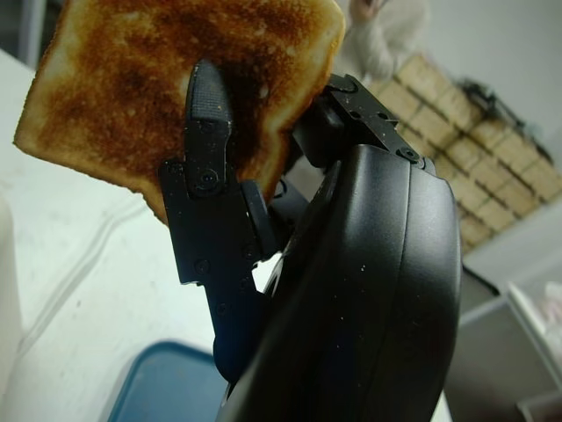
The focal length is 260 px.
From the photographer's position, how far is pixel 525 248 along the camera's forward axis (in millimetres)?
2542

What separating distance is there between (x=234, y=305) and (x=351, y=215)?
0.122ft

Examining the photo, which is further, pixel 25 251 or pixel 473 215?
pixel 473 215

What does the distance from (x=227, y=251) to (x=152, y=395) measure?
25.4 cm

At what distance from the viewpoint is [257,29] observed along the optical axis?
3.72 inches

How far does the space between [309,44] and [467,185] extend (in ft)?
9.85

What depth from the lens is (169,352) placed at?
272 mm

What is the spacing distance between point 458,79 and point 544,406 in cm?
255.0

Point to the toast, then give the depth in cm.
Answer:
(158,79), 9.7 cm

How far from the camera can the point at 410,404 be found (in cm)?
5.0

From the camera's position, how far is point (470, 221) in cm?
260.4

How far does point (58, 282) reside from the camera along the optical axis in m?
0.26

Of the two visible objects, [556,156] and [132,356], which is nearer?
[132,356]

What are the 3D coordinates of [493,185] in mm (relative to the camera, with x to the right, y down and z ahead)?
(2031, -186, 2393)

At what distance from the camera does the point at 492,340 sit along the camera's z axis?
2102 mm

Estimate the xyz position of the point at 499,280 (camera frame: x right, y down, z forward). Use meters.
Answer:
(2.407, 0.778, 2.748)

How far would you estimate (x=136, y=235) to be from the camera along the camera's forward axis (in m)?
0.35

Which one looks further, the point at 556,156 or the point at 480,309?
the point at 556,156
